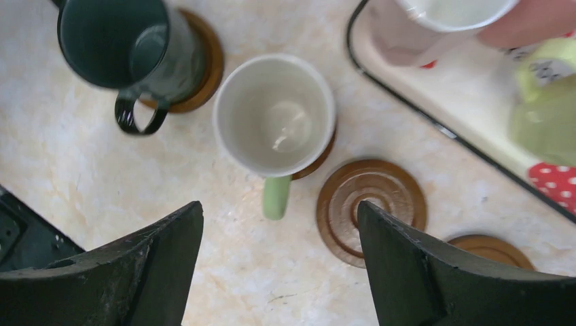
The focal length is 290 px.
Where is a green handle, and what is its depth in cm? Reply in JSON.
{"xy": [276, 185], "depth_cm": 21.1}
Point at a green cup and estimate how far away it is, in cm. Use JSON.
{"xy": [132, 49], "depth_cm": 29.3}
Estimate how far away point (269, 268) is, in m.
0.312
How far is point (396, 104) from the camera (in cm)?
29.5
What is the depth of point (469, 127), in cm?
28.7
